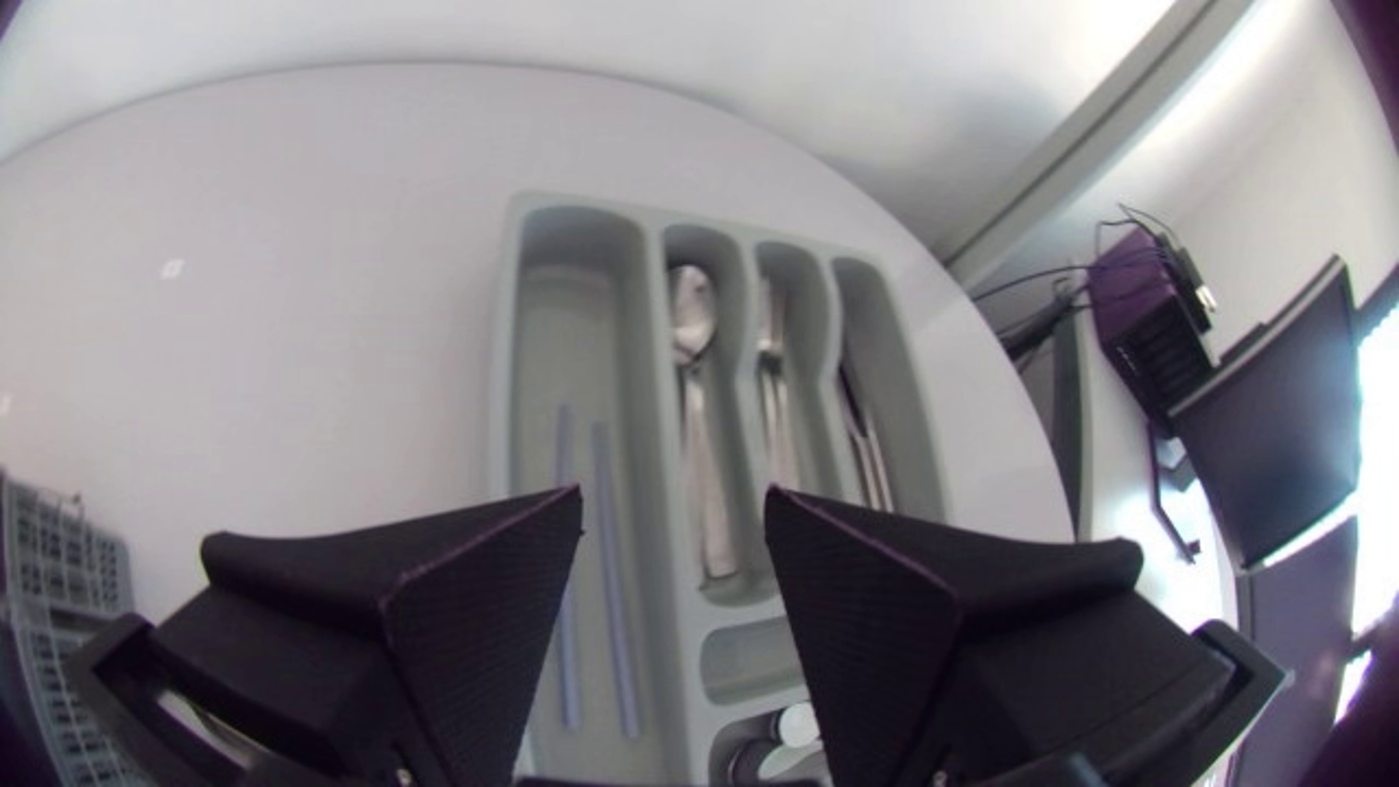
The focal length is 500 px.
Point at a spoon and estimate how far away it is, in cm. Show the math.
Pixel: (691, 287)
Edges: (689, 262), (713, 578)
Apparent size = √((713 − 689)² + (578 − 262)²) = 317 px
Actual size ≈ 19.7 cm
Depth = focal length × actual size / apparent size = 500 × 19.7 / 317 = 31.1 cm
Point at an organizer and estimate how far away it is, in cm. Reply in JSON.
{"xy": [584, 394], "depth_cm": 28.9}
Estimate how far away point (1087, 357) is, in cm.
63.7
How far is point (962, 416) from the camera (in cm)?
41.3
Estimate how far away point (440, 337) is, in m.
0.273
